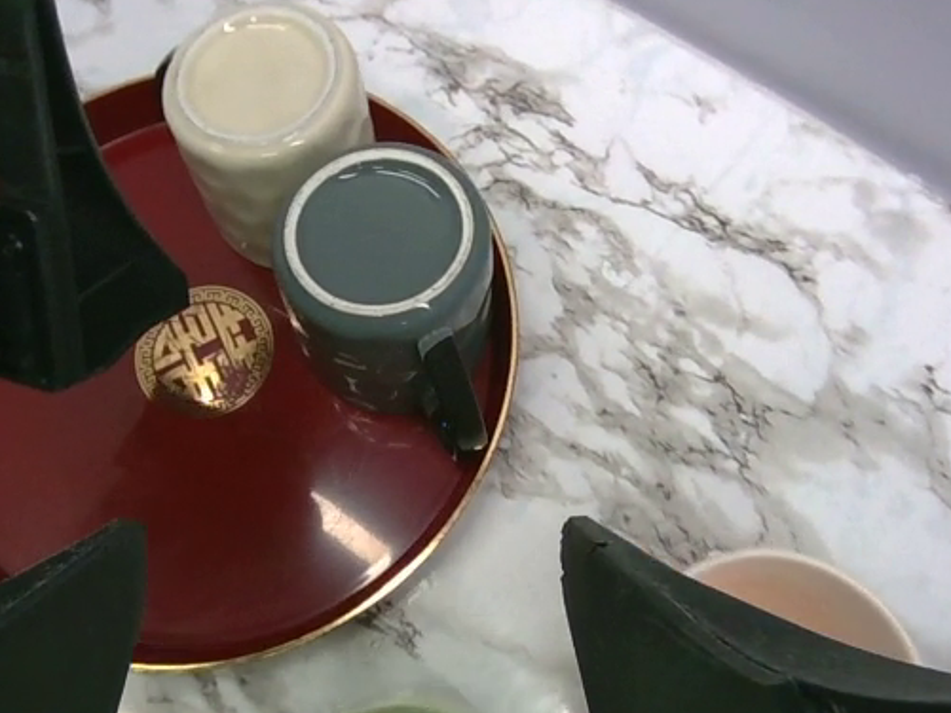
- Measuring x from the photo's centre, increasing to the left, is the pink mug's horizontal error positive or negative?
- Negative
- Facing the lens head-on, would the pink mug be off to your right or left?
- Left
